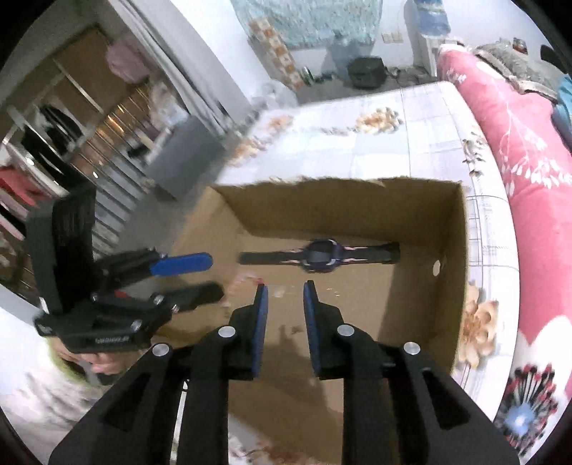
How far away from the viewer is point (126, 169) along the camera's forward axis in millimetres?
1971

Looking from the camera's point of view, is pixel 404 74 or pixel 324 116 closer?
pixel 324 116

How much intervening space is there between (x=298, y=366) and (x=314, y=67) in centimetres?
212.9

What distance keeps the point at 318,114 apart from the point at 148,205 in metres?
2.027

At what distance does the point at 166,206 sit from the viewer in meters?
1.660

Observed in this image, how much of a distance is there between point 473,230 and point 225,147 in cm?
175.6

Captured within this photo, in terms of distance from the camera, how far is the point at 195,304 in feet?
0.482

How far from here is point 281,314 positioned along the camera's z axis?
10.80 inches

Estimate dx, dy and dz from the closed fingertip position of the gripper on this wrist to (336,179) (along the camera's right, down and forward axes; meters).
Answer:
(0.048, -0.091, 0.067)

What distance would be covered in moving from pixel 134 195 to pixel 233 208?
8.147 feet

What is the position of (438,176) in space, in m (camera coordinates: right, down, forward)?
(0.227, -0.091, 0.255)

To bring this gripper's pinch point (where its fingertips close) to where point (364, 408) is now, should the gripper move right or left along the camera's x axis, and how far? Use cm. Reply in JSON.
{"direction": "right", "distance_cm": 2.1}

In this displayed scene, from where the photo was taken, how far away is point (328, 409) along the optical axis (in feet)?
0.621

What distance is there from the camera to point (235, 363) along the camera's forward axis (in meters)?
0.069

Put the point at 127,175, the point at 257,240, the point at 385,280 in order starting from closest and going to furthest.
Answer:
the point at 385,280 < the point at 257,240 < the point at 127,175

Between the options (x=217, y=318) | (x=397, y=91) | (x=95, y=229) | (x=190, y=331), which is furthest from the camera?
(x=95, y=229)

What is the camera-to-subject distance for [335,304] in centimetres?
24.9

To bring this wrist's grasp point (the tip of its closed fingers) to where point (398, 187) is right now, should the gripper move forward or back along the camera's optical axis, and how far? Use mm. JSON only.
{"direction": "forward", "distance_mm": 40}

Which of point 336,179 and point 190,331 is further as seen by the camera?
point 190,331

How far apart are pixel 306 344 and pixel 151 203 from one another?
2.160 metres

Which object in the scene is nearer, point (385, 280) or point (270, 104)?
point (385, 280)

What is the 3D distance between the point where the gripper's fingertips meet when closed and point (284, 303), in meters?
0.159

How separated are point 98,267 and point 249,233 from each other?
0.812 feet

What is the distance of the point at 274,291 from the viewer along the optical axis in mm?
296

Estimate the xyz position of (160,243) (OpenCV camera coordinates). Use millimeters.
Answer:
(-898, 35, 1438)

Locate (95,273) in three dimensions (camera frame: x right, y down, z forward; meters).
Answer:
(-0.169, 0.032, 0.144)

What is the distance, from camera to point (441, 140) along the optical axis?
27.4 cm
